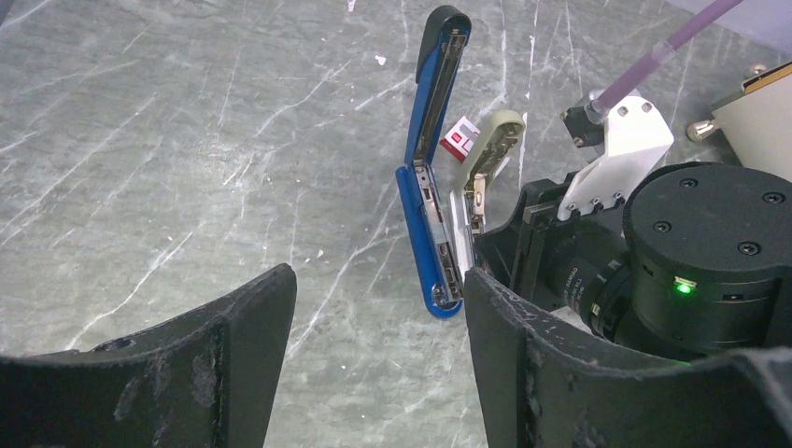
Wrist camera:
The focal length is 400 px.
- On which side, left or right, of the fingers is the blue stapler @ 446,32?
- Right.
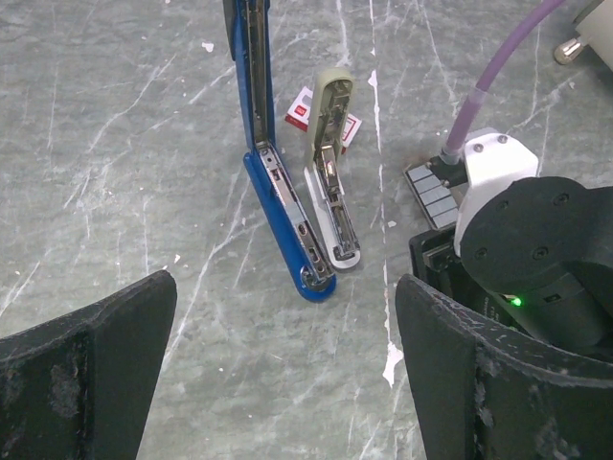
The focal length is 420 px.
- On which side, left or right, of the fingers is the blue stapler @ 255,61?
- Left.
